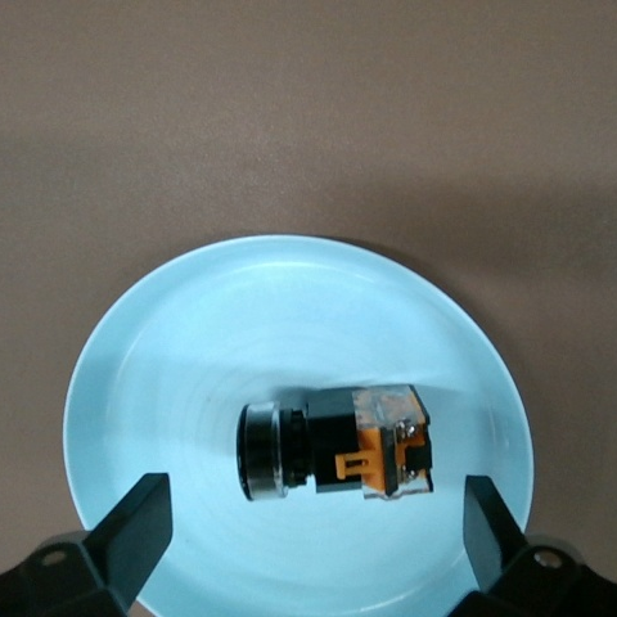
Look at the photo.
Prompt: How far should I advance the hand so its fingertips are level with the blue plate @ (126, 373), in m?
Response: Around 0.041 metres to go.

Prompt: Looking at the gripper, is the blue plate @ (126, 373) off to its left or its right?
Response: Left.

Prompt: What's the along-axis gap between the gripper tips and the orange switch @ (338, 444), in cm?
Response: Around 0.7 centimetres to go.

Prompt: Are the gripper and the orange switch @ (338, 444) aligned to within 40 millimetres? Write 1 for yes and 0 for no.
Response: 1

